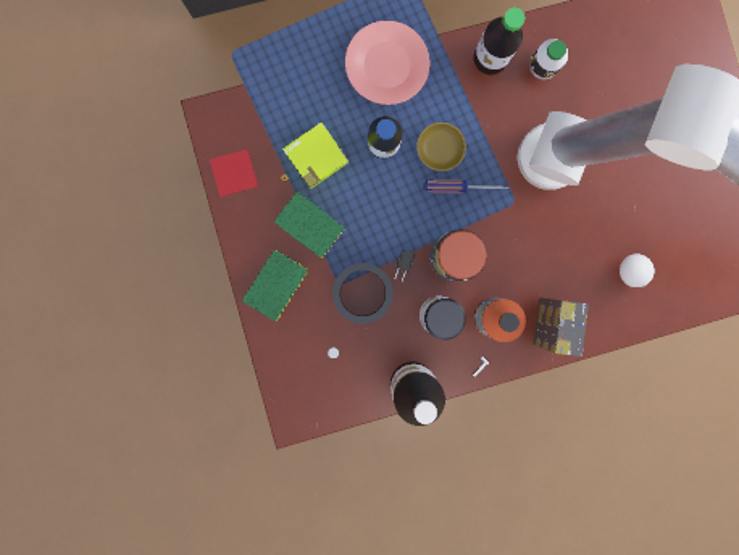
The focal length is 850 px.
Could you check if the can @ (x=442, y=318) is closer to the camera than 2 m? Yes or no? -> Yes.
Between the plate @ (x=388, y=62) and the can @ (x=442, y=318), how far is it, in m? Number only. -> 0.46
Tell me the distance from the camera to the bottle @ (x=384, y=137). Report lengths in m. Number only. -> 1.31
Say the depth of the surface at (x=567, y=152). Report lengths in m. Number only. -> 1.25
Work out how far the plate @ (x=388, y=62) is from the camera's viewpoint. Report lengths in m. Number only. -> 1.44
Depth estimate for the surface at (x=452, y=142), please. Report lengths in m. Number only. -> 1.44
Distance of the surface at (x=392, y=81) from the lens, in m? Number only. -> 1.44
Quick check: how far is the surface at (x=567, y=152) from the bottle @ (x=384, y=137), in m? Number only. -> 0.28
